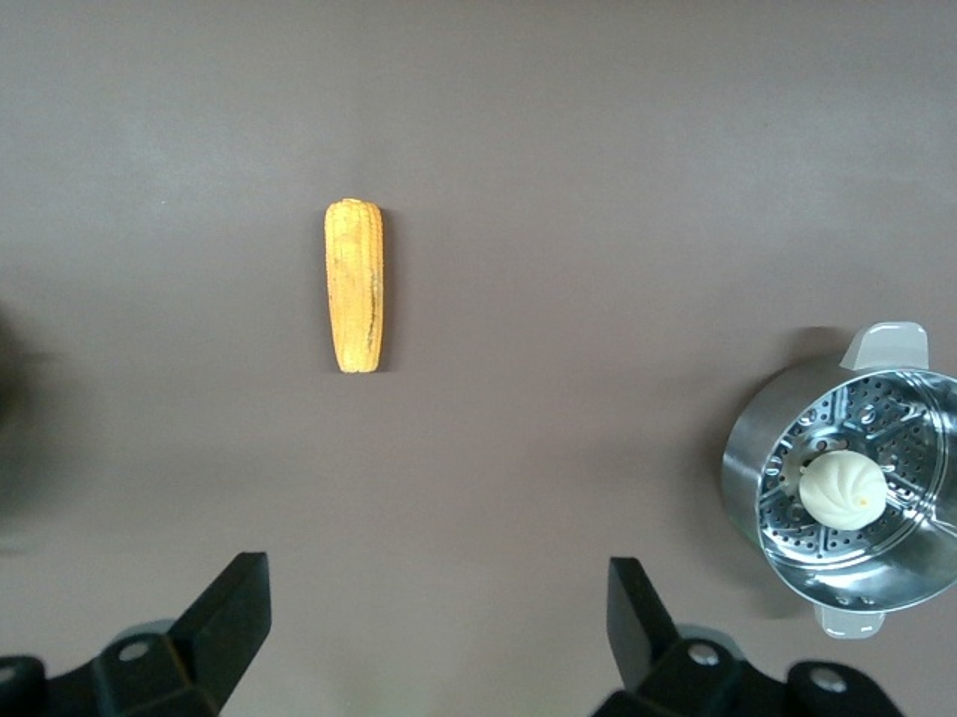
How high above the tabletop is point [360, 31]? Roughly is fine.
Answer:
Around 0cm.
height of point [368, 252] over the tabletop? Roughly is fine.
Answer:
Around 4cm.
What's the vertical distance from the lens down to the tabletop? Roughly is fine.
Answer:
Around 55cm.
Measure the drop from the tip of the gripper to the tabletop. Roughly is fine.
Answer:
Around 40cm.
